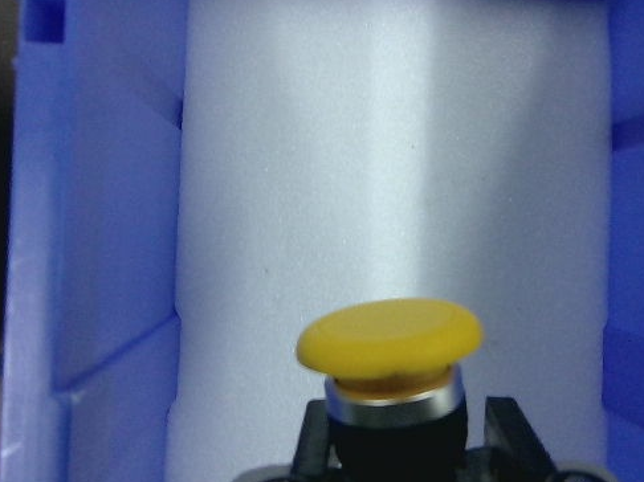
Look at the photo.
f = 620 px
The yellow button near (390, 351) and point (182, 322) are 12.9 cm apart.
Of point (546, 442) and the yellow button near (390, 351), the one in front from the camera's view is the yellow button near (390, 351).
Between point (376, 256) and point (151, 69), the one lying at greater depth is point (376, 256).
The range from the camera to point (252, 460) is 24.8 cm.
